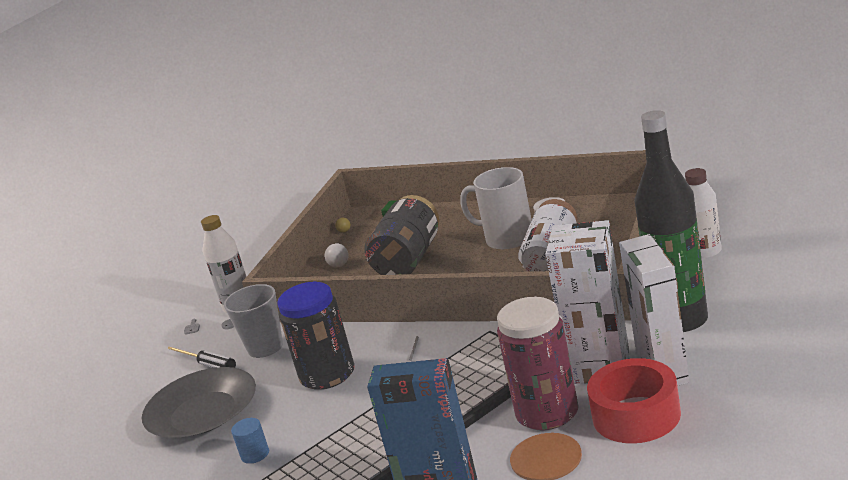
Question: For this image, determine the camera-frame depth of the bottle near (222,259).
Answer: 182 cm

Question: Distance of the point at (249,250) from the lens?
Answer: 206 cm

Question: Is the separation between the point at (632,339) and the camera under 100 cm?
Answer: no

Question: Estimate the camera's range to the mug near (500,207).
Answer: 182 cm

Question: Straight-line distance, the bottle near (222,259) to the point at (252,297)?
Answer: 11 cm

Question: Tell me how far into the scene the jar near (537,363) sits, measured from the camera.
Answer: 137 cm

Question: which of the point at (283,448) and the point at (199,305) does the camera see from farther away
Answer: the point at (199,305)

